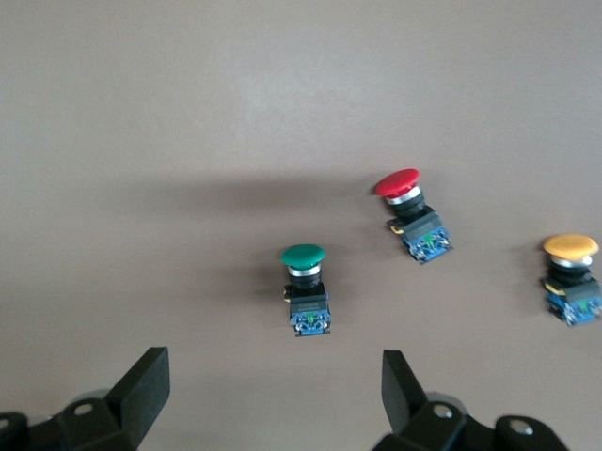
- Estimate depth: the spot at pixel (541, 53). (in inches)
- I'd estimate 12.0 inches.
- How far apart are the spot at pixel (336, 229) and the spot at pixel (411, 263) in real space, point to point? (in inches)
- Looks like 3.2 inches.
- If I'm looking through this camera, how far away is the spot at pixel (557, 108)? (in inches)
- About 12.5 inches from the camera.
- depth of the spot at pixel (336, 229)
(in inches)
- The depth is 13.2 inches.
